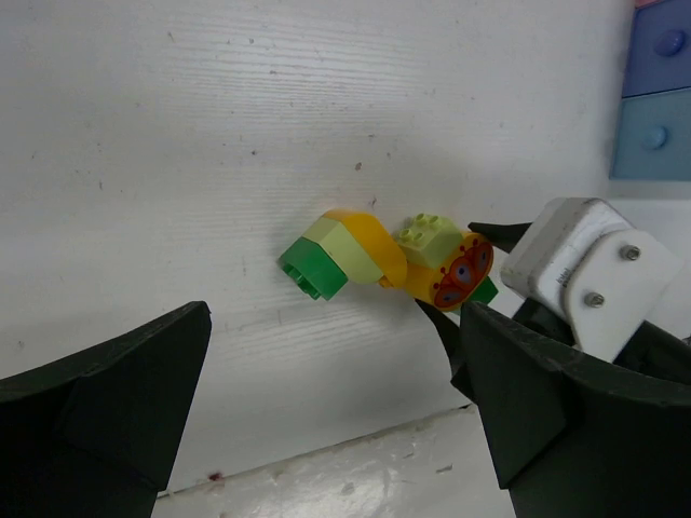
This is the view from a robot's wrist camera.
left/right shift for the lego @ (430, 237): 6.0cm to the right.
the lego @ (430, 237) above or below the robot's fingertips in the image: Above.
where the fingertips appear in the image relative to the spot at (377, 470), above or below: Above.
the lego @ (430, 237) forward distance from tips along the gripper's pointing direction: 10.8cm.
